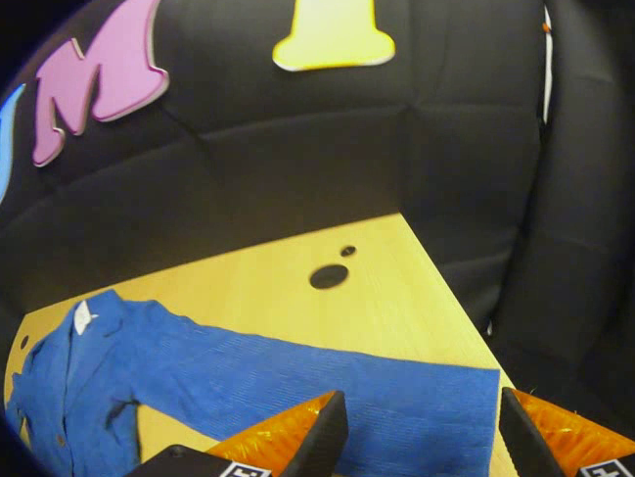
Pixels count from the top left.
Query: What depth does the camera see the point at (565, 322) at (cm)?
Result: That's 51.7 centimetres.
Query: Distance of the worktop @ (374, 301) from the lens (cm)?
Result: 36.4 centimetres.
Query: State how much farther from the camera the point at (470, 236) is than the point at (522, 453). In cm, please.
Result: My estimate is 52.8 centimetres.
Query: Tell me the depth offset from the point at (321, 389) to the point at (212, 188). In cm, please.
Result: It's 24.6 centimetres deeper.
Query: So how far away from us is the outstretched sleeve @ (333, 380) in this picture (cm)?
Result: Roughly 26.5 centimetres from the viewpoint.
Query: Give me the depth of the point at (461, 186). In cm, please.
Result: Maybe 53.3 centimetres.
